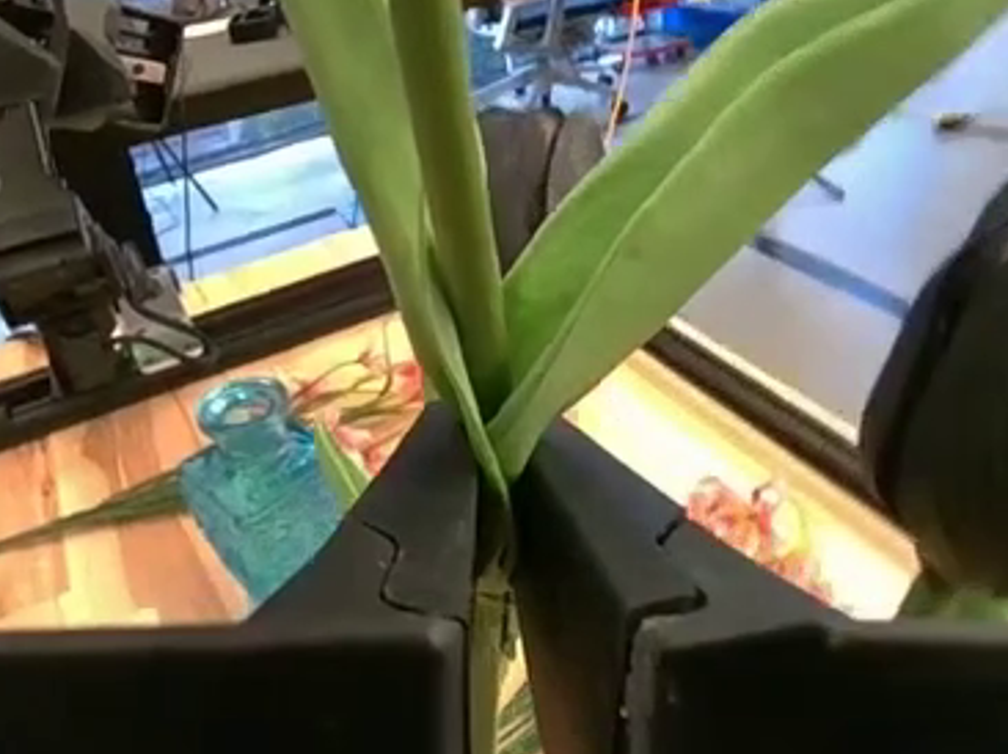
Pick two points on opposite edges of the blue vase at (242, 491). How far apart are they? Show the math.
True size ≈ 6.5 cm
Opposite edges: (198, 518), (312, 451)
Apparent size = √((312 - 198)² + (518 - 451)²) = 132 px
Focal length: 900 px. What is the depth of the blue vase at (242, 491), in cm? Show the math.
Distance = focal length · true size / apparent size = 900 · 6.5 / 132 = 44.3 cm
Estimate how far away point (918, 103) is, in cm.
314.7
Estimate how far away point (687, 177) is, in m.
0.084
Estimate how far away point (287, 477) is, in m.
0.435
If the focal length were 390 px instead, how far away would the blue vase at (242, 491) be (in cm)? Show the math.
Distance = focal length · true size / apparent size = 390 · 6.5 / 132 = 19.2 cm
